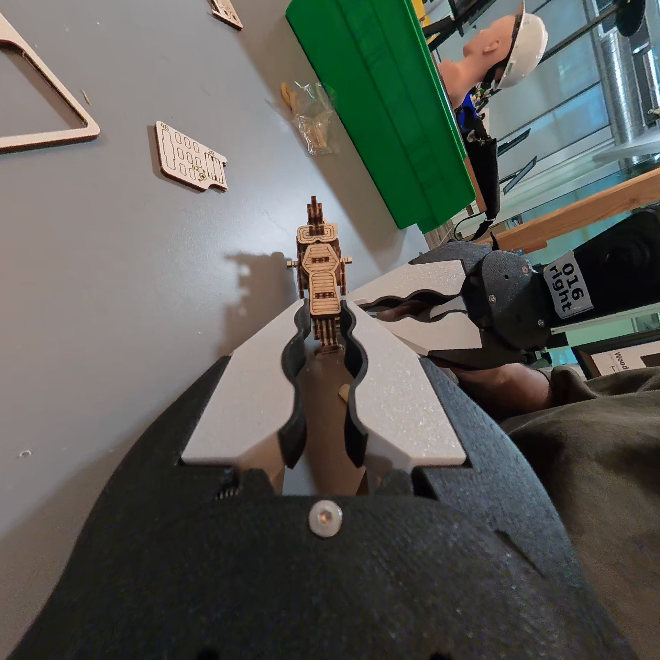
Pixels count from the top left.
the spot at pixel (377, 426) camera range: 7.2 cm.
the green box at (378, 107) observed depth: 31.3 cm.
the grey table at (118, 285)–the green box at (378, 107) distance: 34.3 cm.
